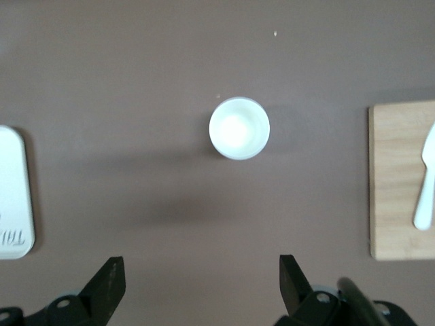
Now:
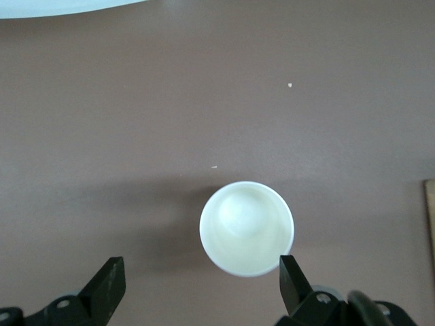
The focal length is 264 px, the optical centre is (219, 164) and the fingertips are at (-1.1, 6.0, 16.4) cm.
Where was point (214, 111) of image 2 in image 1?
[218, 54]
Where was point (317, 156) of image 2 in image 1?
[293, 88]
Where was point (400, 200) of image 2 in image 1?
[350, 120]
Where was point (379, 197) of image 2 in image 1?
[335, 118]
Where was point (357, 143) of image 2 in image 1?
[323, 79]
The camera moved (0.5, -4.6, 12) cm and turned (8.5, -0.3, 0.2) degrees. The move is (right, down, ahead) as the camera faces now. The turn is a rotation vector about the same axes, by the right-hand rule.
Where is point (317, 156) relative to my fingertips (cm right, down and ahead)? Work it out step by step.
In image 1: (293, 88)
Lens distortion: small
Corrected for the turn = (293, 88) rotated by (-8.5, 0.3, -0.2) degrees = (292, 129)
Shift in y = 129 - 156 = -27 px
Pixels from centre = 129 - 164 = -35 px
Depth = (focal length * move down - pixels from centre * move ahead) / shift = (264 * (-4.6) - (-35) * 12) / (-27) = (-1214.4 - (-420)) / (-27) = -794.4 / (-27) = 29.4 cm
Right of the camera = (x - centre x) * depth / focal length = (317 - 219) * 29.4 / 264 = 10.9 cm
Down from the camera = (y - centre y) * depth / focal length = (156 - 164) * 29.4 / 264 = -0.9 cm
From the fingertips = (right, down, depth) - fingertips = (10.9, -0.9, 29.4) - (-1.1, 6.0, 16.4) = (12.0, -6.9, 13.0) cm
Between the fingers? no
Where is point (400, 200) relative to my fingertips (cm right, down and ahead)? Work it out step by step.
In image 1: (350, 120)
Lens distortion: small
Corrected for the turn = (350, 120) rotated by (-8.5, 0.3, -0.2) degrees = (350, 159)
Shift in x = 350 - 400 = -50 px
Pixels from centre = 350 - 219 = 131 px
Depth = (focal length * move right - pixels from centre * move ahead) / shift = (264 * 0.5 - 131 * 12) / (-50) = (132 - 1572) / (-50) = -1440 / (-50) = 28.8 cm
Right of the camera ~ 20.1 cm
Down from the camera ~ 4.0 cm
From the fingertips = (right, down, depth) - fingertips = (20.1, 4.0, 28.8) - (-1.1, 6.0, 16.4) = (21.2, -2.0, 12.4) cm
Between the fingers? no
